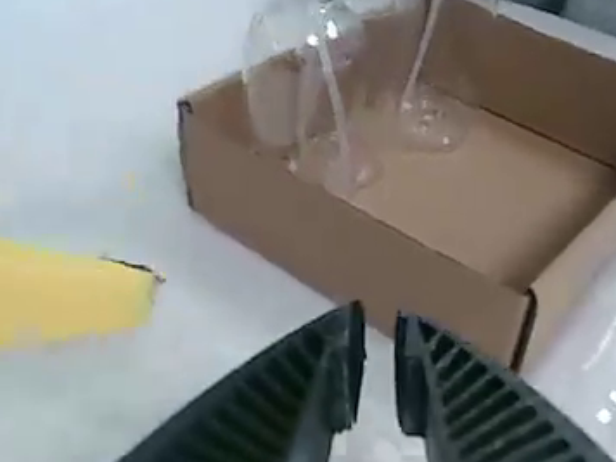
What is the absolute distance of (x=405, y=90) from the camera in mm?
374

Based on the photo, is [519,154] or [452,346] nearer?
[452,346]

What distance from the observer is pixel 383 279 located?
0.260 metres

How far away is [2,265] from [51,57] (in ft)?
0.909

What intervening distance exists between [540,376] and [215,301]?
0.116m

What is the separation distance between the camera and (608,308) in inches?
10.92

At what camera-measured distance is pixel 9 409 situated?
25.1 centimetres

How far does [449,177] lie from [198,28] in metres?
0.176

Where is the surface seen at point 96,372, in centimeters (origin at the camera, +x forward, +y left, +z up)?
(26.1, 6.6, -4.5)

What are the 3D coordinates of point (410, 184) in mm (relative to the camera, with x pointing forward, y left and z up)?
(327, -43, 20)

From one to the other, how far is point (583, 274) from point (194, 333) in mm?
133

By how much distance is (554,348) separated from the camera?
263 millimetres

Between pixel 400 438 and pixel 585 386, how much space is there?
0.067 m

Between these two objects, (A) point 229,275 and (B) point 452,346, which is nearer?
(B) point 452,346

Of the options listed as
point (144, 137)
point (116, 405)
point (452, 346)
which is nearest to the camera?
point (452, 346)

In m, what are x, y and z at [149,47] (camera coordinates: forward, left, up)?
(0.414, 0.080, 0.094)

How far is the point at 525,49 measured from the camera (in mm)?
344

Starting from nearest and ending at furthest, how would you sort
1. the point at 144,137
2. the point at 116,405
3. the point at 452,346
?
the point at 452,346 → the point at 116,405 → the point at 144,137

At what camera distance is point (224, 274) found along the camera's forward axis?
0.295 meters

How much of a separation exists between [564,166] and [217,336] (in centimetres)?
17.1

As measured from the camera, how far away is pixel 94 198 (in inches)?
12.83

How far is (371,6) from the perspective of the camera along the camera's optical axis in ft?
0.956

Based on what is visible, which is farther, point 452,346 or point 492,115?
point 492,115
